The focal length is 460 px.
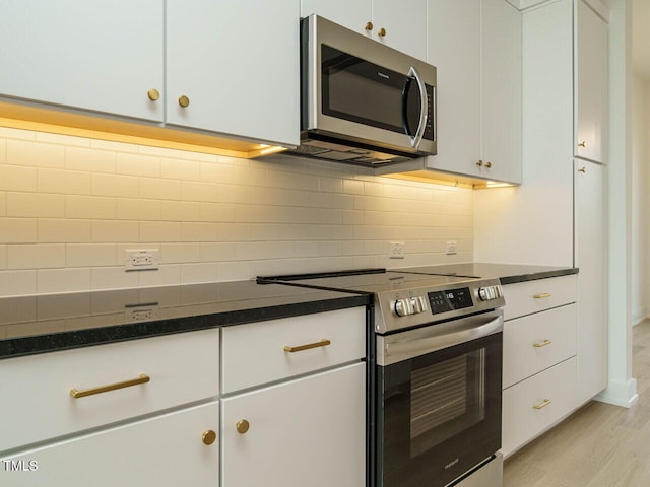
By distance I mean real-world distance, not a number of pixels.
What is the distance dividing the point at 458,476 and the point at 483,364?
0.44 m

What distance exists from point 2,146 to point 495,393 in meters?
2.01

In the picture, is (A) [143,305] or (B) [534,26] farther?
(B) [534,26]

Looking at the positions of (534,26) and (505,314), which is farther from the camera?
(534,26)

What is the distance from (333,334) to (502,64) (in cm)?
212

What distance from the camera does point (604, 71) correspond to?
303 cm

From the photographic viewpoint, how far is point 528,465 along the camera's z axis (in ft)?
7.43

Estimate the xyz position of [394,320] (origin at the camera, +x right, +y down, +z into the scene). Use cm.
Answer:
(23, 25, 150)

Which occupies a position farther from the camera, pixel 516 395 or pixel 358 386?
pixel 516 395

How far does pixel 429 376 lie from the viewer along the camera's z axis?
65.3 inches

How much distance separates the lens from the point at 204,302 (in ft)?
4.20

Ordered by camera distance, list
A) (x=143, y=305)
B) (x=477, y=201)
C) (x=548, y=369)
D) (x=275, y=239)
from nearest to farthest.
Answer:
(x=143, y=305) < (x=275, y=239) < (x=548, y=369) < (x=477, y=201)

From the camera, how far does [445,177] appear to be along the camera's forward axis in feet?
8.41

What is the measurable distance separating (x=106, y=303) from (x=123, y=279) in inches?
13.0

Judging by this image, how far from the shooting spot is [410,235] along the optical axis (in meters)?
2.66

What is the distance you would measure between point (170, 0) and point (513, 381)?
2115 mm

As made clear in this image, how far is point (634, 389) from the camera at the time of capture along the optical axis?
10.4 ft

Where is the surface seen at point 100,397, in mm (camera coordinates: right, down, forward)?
(-473, 324, 962)

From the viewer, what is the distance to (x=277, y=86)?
158cm

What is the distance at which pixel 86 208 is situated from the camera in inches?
59.3

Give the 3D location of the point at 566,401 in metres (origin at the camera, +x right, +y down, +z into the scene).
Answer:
(1.38, 0.90, 2.62)

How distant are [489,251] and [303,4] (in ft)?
6.65

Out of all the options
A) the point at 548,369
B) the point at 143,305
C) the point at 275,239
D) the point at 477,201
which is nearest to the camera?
the point at 143,305
